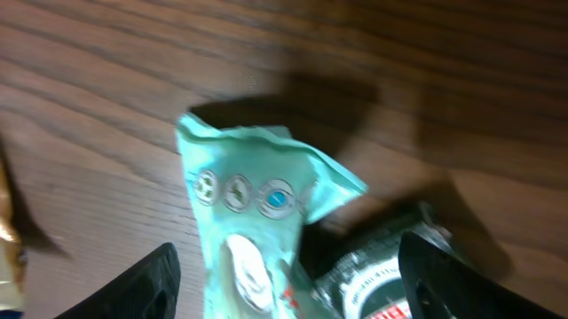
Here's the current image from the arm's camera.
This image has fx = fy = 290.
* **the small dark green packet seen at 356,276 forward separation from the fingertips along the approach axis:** 2.1 cm
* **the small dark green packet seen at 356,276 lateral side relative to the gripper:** right
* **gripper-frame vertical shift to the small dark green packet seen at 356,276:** down 2.8 cm
